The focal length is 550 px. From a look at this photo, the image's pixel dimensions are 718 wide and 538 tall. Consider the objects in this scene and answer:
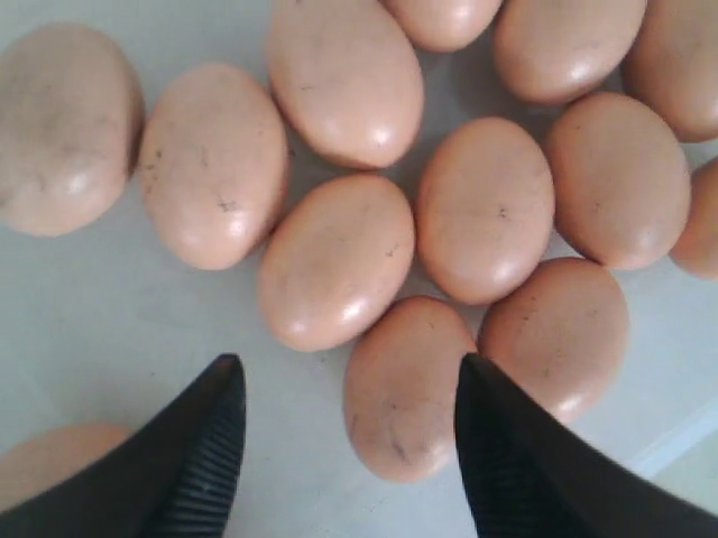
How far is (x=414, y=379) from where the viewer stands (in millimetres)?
154

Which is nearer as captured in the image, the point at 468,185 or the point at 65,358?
the point at 468,185

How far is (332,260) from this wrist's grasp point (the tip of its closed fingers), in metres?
0.040

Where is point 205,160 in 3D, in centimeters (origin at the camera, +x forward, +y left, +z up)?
(14.1, 3.8, 2.1)

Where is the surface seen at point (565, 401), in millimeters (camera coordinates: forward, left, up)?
(160, -60, -45)

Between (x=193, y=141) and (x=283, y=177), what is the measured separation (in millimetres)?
27

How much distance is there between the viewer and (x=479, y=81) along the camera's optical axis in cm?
19.6

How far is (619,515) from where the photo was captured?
0.065 meters

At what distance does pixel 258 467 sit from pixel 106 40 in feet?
0.475

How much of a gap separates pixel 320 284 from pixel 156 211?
4.7cm

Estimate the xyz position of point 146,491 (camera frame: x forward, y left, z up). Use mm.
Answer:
(69, 26, -30)

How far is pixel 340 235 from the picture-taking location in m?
0.148

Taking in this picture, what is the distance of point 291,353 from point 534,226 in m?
0.094

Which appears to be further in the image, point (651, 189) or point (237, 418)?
point (651, 189)

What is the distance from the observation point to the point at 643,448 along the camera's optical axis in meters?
0.218

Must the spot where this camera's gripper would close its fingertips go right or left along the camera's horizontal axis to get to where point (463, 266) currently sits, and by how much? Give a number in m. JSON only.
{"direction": "right", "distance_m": 0.032}

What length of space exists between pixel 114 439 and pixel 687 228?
0.185 metres

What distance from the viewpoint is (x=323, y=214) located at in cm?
14.9

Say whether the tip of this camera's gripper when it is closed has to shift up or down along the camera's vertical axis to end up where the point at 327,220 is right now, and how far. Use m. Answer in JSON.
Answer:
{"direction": "up", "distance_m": 0.039}

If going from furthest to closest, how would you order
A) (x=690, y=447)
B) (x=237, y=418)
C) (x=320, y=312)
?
(x=690, y=447)
(x=320, y=312)
(x=237, y=418)

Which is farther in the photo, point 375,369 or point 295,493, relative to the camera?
point 295,493

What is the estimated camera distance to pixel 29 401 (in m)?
0.185

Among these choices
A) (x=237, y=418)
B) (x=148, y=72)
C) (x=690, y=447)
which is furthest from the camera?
(x=690, y=447)

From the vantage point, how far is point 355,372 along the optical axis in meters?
0.162

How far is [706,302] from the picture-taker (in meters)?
0.217

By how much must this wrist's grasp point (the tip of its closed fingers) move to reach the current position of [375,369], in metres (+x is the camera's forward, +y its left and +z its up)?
(0.037, -0.006, -0.004)

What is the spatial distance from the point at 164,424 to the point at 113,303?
112 millimetres
